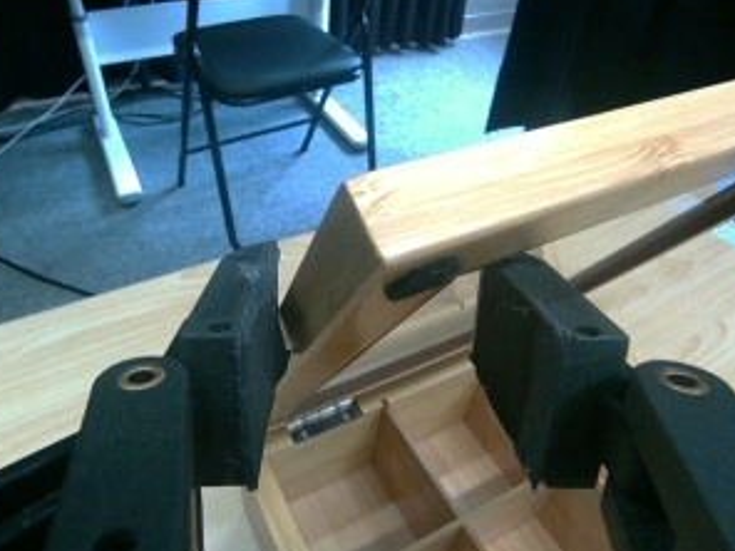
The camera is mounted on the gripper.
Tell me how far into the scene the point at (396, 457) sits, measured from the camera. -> around 0.292 meters
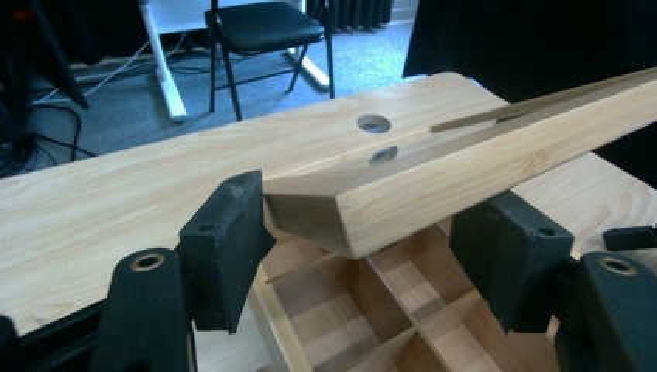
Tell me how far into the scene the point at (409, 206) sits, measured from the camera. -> around 0.074 meters
